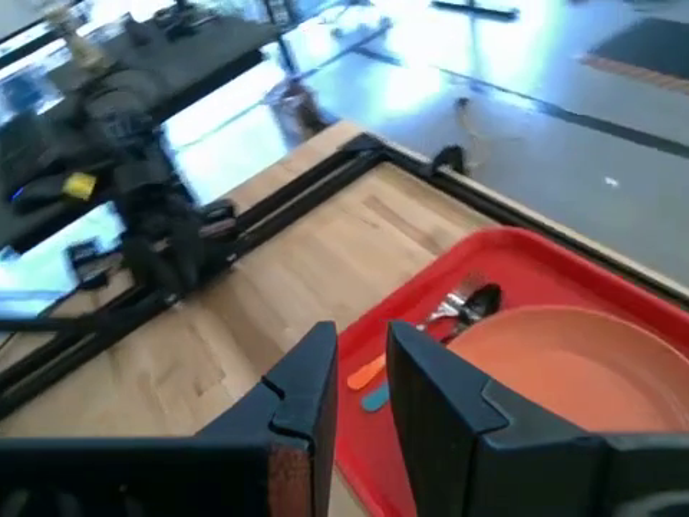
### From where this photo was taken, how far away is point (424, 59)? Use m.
about 2.952 m

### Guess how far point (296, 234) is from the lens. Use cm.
about 74.2 cm

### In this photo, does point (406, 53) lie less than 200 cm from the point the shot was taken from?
no

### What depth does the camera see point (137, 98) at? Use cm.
about 96.3 cm

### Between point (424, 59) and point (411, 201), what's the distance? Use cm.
about 254.5 cm

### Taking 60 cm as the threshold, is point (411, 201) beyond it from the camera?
yes

